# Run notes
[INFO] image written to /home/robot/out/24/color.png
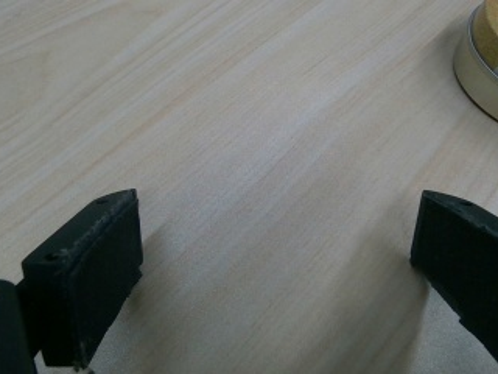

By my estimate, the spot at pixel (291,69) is 14 cm from the camera.
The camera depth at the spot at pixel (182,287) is 10 cm.
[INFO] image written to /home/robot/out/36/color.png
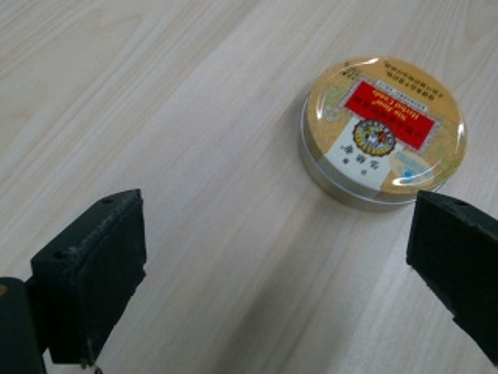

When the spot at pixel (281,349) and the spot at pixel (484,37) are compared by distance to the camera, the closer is the spot at pixel (281,349).
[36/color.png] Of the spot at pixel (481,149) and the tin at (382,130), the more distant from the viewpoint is the spot at pixel (481,149).
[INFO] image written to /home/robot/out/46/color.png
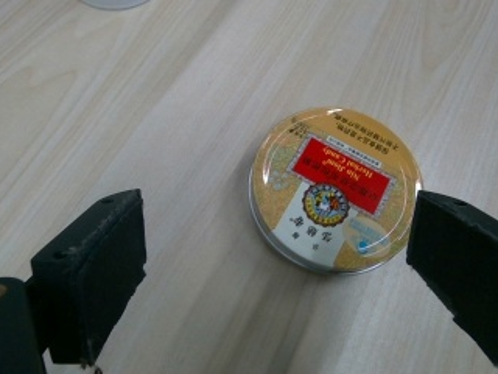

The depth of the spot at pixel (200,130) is 17 cm.
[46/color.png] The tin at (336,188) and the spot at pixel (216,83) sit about 9 cm from each other.
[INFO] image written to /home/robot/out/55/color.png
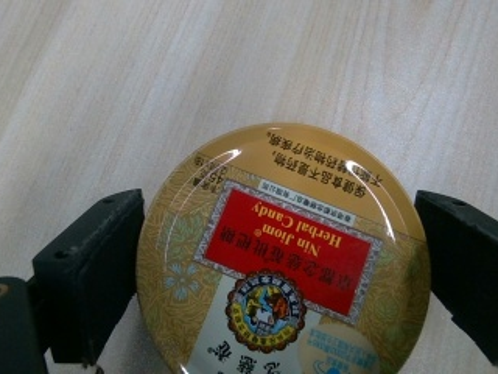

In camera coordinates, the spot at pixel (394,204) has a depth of 8 cm.
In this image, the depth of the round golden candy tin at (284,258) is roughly 8 cm.
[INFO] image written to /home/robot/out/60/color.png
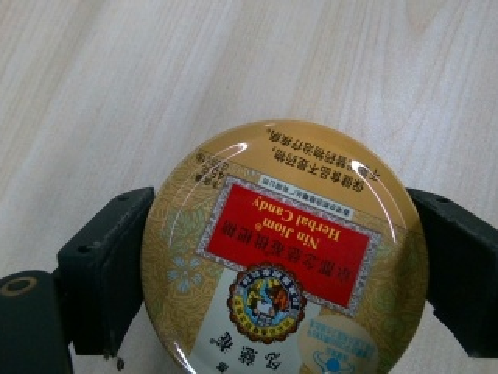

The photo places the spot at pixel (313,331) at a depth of 7 cm.
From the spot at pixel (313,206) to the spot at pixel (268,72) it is 6 cm.
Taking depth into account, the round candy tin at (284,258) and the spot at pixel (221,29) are 9 cm apart.
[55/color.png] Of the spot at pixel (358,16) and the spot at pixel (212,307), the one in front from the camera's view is the spot at pixel (212,307).
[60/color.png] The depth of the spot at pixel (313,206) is 8 cm.
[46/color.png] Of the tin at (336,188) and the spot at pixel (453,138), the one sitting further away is the spot at pixel (453,138).
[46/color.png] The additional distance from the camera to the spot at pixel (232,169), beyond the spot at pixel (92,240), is 9 cm.
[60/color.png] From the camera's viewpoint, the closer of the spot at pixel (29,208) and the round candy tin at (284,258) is the round candy tin at (284,258).
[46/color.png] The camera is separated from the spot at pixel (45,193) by 15 cm.
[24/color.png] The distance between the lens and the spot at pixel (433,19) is 16 cm.
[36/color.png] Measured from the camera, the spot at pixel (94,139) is 16 cm away.
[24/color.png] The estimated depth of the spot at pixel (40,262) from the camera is 6 cm.
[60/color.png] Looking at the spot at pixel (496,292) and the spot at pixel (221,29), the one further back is the spot at pixel (221,29).
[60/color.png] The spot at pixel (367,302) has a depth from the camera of 7 cm.
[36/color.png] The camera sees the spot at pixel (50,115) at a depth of 16 cm.
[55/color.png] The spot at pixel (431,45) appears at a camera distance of 12 cm.
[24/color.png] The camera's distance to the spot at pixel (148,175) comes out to 12 cm.
